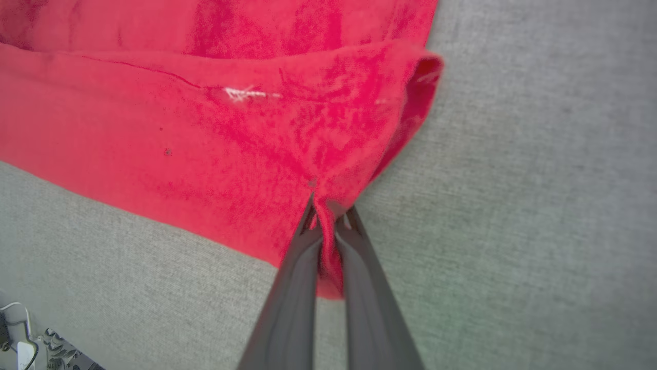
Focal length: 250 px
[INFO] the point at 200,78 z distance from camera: 120 mm
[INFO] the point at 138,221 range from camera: 136 mm
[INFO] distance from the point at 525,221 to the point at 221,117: 136 mm
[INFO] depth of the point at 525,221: 91 mm
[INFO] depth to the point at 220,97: 119 mm
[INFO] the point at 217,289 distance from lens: 124 mm
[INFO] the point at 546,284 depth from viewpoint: 89 mm
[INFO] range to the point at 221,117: 121 mm
